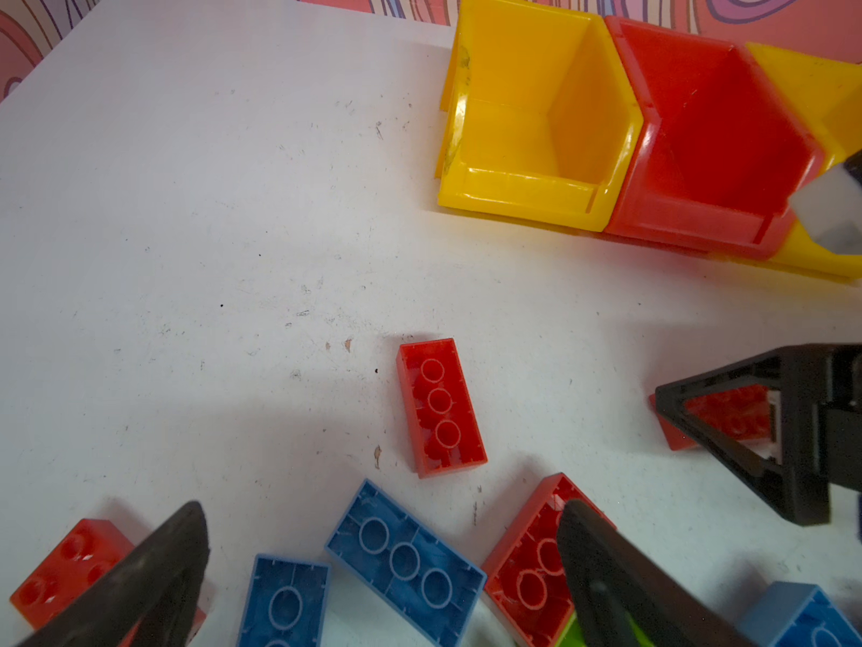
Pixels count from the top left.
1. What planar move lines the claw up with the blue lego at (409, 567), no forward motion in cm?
Right: 1.3 centimeters, down: 7.4 centimeters.
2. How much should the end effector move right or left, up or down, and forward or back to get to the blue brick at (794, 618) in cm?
Right: 18.4 centimeters, down: 9.6 centimeters, forward: 2.4 centimeters.
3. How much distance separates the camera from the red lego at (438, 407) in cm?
19.7 centimeters.
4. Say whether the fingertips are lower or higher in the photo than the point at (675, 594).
Higher.
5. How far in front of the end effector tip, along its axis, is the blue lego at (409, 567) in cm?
3.4 centimeters.
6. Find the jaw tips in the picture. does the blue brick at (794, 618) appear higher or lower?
Lower.
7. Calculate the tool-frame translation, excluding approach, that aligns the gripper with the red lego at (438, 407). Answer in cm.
Right: 3.3 centimeters, down: 4.2 centimeters.
